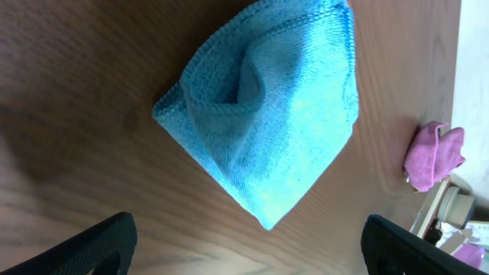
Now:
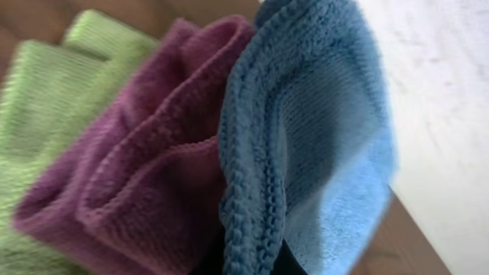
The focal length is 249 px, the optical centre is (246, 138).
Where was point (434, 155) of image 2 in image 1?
out of view
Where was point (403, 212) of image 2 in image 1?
out of view
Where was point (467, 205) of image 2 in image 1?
out of view
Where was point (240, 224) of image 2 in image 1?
moved
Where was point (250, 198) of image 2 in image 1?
moved
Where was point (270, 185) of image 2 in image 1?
moved
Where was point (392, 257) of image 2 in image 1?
out of view
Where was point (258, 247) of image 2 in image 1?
on the gripper
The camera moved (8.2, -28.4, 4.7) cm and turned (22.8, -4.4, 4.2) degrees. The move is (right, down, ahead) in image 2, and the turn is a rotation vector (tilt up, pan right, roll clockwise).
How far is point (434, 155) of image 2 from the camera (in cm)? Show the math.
In image 1: out of view, so can't triangulate
Depth by eye ≈ 30.4 cm
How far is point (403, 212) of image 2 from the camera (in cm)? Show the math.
In image 1: out of view, so can't triangulate
Depth by eye ≈ 36.3 cm
